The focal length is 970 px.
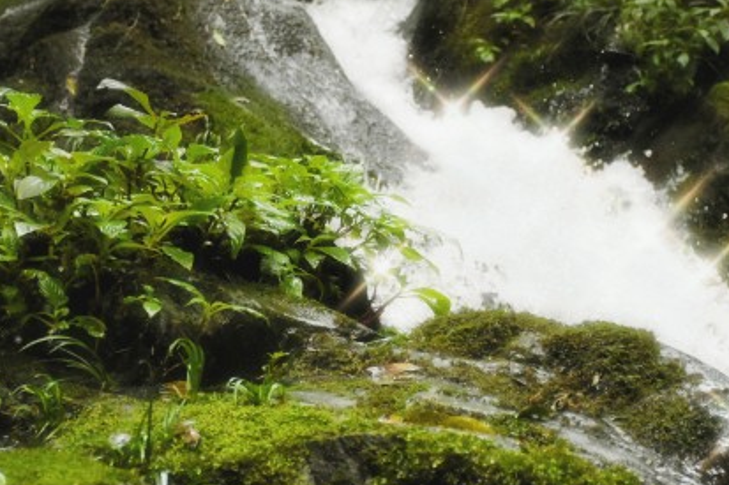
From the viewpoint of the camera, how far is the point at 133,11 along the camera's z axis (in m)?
6.84

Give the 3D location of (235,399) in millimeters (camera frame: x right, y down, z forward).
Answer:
(-458, 558, 3421)

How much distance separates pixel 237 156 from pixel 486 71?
593 centimetres

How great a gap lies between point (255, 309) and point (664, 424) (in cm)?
166

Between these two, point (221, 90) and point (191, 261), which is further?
point (221, 90)

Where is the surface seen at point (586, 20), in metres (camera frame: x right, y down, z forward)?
(2.01, -2.00, 8.96)

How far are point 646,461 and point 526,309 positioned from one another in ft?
9.13

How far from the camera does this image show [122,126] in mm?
5614

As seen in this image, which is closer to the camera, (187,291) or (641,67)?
(187,291)

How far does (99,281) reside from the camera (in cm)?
383

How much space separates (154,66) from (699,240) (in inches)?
161

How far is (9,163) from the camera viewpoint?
3.75m

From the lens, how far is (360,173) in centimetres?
484

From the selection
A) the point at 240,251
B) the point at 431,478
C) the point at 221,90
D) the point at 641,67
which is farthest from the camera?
the point at 641,67

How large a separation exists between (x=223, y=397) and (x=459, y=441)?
0.90m

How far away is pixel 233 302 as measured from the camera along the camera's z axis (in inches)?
155

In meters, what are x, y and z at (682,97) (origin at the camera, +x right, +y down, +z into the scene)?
(2.62, -1.19, 8.14)

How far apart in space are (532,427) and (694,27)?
559 cm

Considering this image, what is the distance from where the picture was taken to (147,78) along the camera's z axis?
632 cm

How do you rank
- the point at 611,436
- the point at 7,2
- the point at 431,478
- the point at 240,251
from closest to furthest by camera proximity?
the point at 431,478 → the point at 611,436 → the point at 240,251 → the point at 7,2

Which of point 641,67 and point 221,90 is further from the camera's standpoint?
point 641,67

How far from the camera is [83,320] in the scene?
3731 millimetres

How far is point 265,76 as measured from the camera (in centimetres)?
691
